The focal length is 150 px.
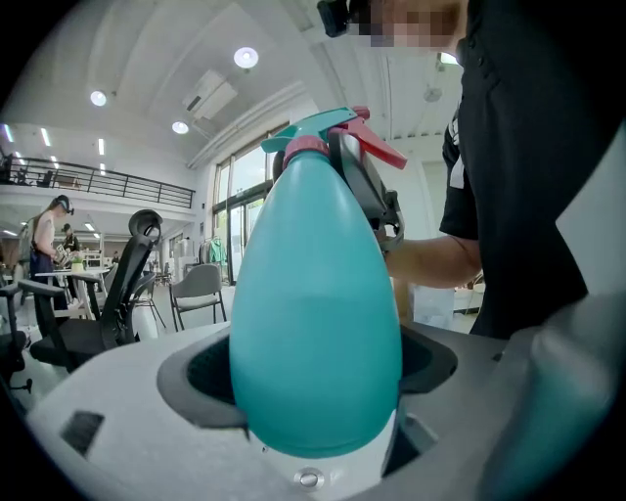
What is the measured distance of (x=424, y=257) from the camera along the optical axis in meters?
0.237

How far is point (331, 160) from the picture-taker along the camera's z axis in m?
0.092

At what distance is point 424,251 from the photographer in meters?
0.238

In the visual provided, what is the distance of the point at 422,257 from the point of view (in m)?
0.238

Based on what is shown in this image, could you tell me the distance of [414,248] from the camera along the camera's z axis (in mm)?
243

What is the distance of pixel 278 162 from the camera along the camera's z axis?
12.2 centimetres

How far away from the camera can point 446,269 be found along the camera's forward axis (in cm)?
21.8

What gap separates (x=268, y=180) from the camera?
3284 millimetres
